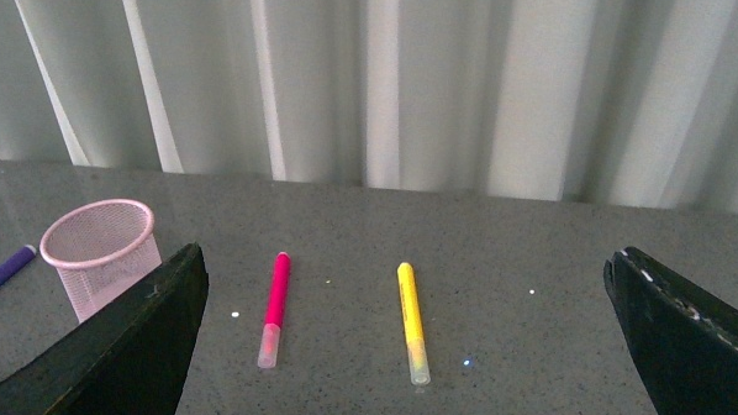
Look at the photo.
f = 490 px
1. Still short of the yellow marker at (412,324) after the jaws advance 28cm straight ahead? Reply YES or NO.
NO.
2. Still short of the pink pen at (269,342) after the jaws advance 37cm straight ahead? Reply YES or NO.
NO.
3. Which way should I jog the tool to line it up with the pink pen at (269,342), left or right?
left
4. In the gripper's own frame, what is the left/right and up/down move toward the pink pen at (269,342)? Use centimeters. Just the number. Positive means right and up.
[-8.8, -29.3]
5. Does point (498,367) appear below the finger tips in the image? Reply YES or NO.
YES.
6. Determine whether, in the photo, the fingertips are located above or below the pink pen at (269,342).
Above.
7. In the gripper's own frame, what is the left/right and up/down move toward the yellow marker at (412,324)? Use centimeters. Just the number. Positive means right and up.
[3.9, -28.5]
